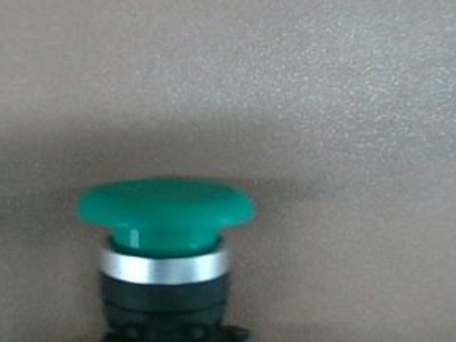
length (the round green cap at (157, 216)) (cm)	3.8
